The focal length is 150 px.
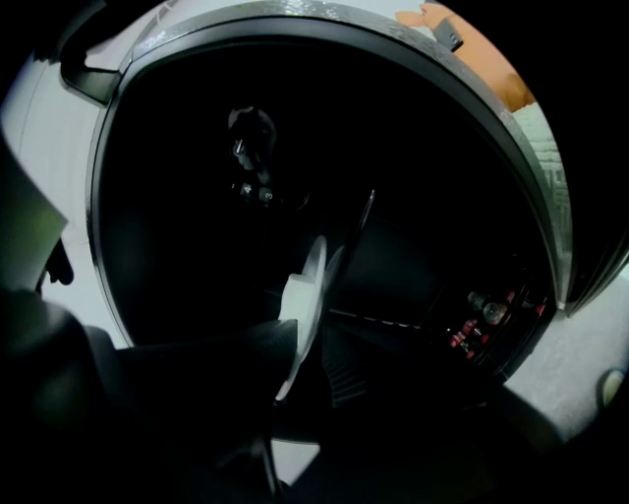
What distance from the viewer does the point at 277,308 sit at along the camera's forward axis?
35.3 centimetres

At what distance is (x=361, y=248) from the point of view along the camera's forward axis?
12.70 inches

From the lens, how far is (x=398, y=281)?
33.7 cm

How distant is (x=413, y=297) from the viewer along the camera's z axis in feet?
1.14

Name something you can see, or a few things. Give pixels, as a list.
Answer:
- plate [312,286]
- food [293,294]

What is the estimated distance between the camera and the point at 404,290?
34.4 centimetres

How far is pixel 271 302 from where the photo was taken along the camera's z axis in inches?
14.11
